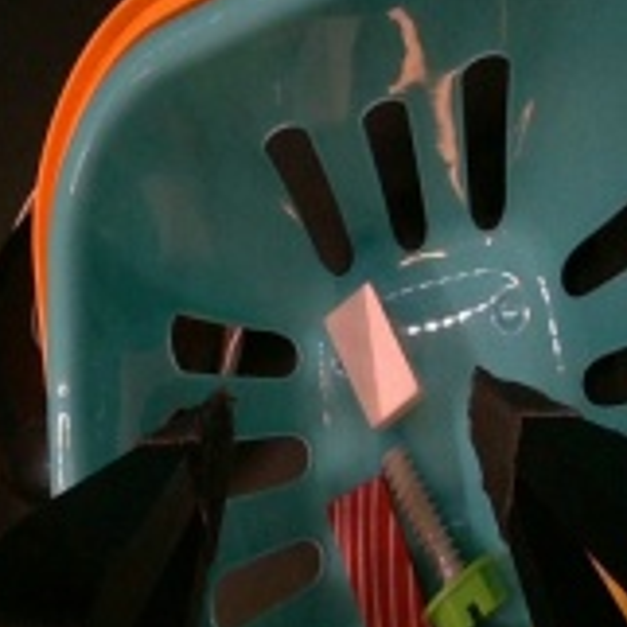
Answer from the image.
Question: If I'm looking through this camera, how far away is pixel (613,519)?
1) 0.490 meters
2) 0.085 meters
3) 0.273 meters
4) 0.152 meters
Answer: 2

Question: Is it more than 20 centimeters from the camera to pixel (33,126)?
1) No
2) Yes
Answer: 2

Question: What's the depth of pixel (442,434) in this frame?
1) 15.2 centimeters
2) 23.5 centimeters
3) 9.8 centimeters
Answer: 2

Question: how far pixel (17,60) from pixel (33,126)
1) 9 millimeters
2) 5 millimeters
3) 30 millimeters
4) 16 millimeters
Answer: 3

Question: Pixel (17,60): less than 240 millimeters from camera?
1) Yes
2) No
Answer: 2

